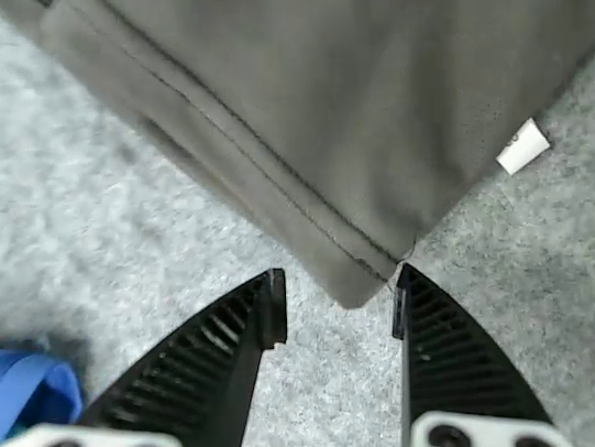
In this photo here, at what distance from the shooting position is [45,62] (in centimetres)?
16.3

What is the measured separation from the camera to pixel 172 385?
3.56 inches

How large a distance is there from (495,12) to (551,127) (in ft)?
0.12

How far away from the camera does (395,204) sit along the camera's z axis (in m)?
0.15

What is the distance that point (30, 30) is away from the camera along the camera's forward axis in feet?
0.53

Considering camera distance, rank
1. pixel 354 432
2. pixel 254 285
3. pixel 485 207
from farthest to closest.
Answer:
1. pixel 354 432
2. pixel 485 207
3. pixel 254 285

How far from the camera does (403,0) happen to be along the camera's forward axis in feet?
0.44

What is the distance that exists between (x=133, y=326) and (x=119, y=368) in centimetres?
1.8

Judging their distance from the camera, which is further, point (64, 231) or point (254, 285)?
point (64, 231)

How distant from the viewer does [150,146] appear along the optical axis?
0.17 metres

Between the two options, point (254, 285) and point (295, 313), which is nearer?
point (254, 285)

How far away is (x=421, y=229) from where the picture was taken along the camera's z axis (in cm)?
15.2

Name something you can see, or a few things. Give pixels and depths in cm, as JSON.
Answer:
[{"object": "small white tag", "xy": [522, 146], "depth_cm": 14.5}]

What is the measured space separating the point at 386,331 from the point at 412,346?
70 mm

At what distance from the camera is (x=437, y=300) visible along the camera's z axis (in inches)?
4.52

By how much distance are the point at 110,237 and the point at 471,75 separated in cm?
12.7

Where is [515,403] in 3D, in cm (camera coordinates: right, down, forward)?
(3.6, 2.9, 8.3)

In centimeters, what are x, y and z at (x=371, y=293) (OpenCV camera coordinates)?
(2.3, 2.1, 15.4)
